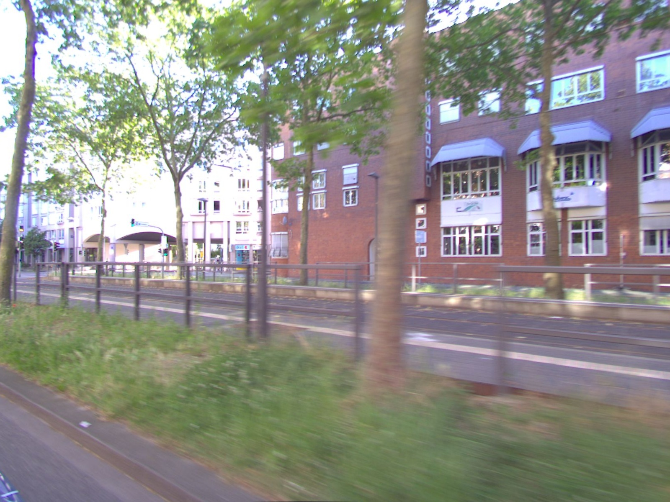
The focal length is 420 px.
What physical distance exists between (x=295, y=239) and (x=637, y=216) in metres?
24.4

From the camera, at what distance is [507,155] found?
27594 millimetres

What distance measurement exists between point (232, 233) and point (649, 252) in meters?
42.9

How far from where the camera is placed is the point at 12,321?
7668 mm

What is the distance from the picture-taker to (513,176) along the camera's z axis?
1077 inches

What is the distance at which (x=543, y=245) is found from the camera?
2998 cm

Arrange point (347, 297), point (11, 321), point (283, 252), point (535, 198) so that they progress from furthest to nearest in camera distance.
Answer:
point (283, 252) → point (535, 198) → point (347, 297) → point (11, 321)

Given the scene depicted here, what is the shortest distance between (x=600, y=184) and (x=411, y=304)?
17.8 meters

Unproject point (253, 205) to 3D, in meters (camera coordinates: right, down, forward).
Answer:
(-10.72, -5.82, 54.04)

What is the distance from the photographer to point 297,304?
13.4m

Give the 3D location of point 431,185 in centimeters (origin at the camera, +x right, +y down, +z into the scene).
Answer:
(688, -459, 3038)

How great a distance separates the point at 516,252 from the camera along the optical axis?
89.1 ft

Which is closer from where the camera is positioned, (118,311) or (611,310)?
(118,311)

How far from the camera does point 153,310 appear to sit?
27.4ft

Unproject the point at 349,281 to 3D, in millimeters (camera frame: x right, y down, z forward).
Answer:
(1100, 2359, 33689)

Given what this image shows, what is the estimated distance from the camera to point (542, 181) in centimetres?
2635

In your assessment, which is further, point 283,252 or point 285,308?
point 283,252

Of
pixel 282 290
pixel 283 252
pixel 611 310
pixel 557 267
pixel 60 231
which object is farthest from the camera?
pixel 60 231

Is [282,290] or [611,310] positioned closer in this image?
[611,310]

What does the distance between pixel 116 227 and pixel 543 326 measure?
57.3 meters

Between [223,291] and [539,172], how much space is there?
19.7 m

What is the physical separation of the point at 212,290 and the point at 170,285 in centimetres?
332

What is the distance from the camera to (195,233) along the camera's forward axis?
2144 inches
